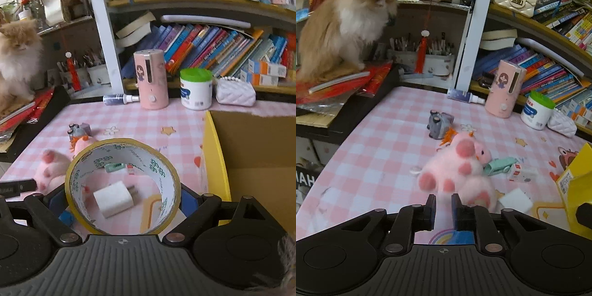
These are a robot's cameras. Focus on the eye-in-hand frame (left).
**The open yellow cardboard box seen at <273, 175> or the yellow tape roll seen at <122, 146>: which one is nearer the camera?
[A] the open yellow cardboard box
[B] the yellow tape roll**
[B] the yellow tape roll

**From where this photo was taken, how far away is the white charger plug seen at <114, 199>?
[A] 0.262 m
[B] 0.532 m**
[A] 0.262 m

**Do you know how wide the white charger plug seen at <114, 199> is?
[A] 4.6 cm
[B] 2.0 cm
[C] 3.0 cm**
[A] 4.6 cm

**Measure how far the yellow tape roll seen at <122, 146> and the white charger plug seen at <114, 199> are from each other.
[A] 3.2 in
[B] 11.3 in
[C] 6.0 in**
[C] 6.0 in

